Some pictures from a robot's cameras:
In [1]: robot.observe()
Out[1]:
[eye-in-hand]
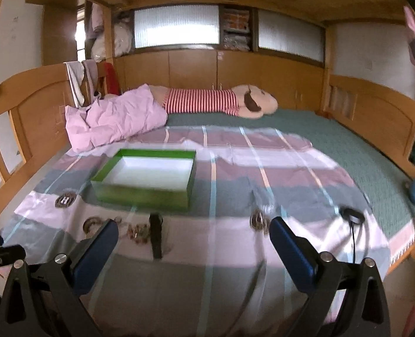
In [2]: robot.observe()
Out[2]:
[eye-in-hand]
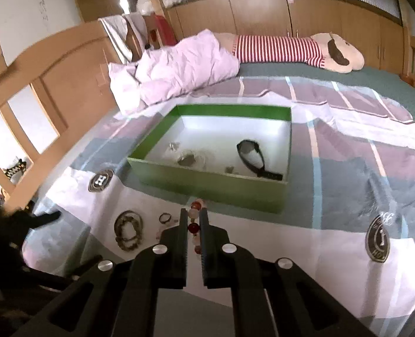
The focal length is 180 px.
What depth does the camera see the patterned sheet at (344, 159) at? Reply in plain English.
I'd say 28.8 centimetres.
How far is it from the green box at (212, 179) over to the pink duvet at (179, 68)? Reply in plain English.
My estimate is 55.8 centimetres.
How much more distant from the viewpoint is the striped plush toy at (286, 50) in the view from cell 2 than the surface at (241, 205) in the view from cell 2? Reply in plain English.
Depth difference is 50.2 centimetres.
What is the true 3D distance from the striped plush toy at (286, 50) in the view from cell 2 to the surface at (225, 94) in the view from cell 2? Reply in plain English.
Approximately 57.4 centimetres.
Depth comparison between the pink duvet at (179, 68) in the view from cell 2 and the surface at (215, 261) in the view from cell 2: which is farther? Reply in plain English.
The pink duvet at (179, 68) in the view from cell 2 is deeper.
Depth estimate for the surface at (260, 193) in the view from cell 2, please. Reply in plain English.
Roughly 23.8 centimetres.
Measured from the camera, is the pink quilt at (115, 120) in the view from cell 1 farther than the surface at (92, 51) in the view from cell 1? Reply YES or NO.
NO
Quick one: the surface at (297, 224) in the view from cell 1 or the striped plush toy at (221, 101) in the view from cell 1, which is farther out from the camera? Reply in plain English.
The striped plush toy at (221, 101) in the view from cell 1, by depth.
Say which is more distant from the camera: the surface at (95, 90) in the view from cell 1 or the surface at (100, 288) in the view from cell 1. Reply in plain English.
The more distant is the surface at (95, 90) in the view from cell 1.
